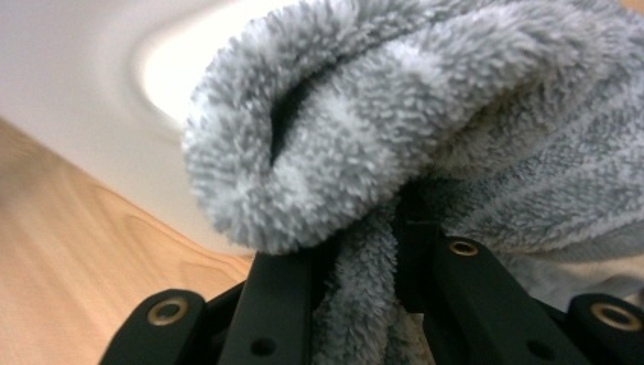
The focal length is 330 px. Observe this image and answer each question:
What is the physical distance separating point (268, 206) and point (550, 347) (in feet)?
0.18

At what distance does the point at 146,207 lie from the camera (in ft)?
0.66

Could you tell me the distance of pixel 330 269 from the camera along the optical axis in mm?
80

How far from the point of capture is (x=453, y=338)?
6.6 cm

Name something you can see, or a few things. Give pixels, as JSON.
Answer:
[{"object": "fluffy grey towel", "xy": [424, 130]}]

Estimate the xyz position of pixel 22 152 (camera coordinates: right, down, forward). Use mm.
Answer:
(-251, -26, 275)

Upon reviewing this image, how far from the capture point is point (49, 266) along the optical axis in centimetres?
19.5

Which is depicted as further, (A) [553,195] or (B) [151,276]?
(B) [151,276]

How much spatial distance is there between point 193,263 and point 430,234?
13.4 centimetres

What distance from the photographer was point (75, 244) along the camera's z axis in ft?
0.66

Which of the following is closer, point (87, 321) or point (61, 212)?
point (87, 321)

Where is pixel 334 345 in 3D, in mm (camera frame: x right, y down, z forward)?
(3, 35, 71)

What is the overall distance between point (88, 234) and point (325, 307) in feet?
0.63

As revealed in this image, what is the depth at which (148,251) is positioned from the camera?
0.597 ft

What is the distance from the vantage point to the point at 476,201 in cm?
9.7

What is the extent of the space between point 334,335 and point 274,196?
3.3 cm

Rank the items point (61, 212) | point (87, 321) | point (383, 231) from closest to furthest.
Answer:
point (383, 231) → point (87, 321) → point (61, 212)

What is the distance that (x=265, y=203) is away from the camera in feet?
0.23
